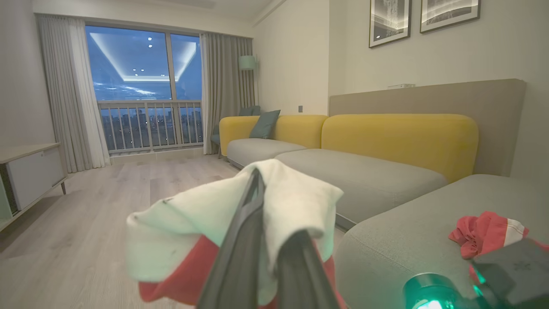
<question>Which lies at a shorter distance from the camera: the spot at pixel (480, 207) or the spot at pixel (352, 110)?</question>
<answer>spot at pixel (480, 207)</answer>
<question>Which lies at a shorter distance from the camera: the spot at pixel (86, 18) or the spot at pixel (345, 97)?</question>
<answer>spot at pixel (345, 97)</answer>
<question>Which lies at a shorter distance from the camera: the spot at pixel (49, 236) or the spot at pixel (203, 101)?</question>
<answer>spot at pixel (49, 236)</answer>
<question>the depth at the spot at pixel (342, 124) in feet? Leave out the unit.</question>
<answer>6.3</answer>
